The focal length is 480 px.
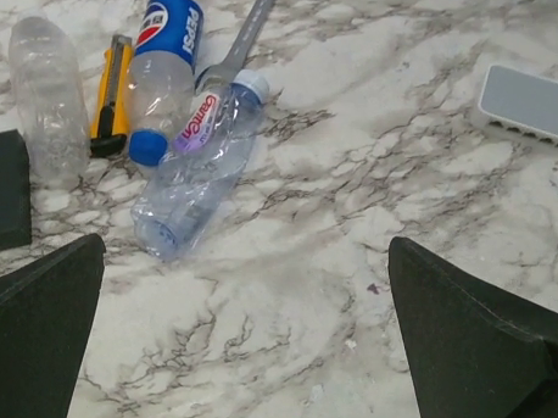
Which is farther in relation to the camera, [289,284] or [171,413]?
[289,284]

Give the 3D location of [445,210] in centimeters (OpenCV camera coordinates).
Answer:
(13.9, 0.1, 40.2)

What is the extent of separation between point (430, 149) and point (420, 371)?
33.9 cm

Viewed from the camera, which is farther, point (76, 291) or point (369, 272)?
point (369, 272)

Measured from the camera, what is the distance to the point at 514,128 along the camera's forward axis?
0.431m

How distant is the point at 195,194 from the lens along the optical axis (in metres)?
0.381

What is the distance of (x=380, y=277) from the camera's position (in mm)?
371

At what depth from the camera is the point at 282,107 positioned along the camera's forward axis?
0.449 m

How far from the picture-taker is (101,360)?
0.334m

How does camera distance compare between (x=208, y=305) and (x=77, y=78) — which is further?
(x=77, y=78)

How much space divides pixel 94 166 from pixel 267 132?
15.6 centimetres

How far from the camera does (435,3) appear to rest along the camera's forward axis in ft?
1.748

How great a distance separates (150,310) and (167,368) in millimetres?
44

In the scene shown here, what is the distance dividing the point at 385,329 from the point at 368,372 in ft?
0.109

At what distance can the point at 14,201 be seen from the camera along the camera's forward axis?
36.1 cm

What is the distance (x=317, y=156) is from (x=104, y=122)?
190 mm

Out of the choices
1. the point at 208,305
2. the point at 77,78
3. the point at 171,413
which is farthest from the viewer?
the point at 77,78

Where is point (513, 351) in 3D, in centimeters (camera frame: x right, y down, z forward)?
(3.7, 2.3, 7.7)

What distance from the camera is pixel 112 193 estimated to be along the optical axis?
0.399 meters

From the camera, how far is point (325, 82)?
467 mm

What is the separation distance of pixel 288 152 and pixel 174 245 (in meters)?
0.139

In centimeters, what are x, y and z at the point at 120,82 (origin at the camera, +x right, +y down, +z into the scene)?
(-14.9, -11.8, 43.7)

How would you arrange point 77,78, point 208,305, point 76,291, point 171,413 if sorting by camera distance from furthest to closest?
point 77,78, point 208,305, point 171,413, point 76,291
